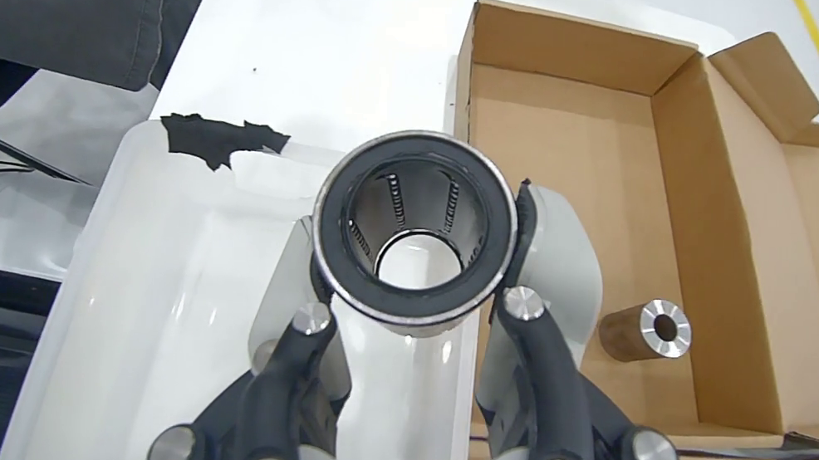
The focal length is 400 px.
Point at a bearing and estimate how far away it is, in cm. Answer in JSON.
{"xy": [412, 305], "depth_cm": 10.3}
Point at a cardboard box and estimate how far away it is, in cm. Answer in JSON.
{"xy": [570, 143], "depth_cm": 36.4}
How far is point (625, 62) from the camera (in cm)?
36.5
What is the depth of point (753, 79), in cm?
36.7
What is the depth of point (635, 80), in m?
0.382
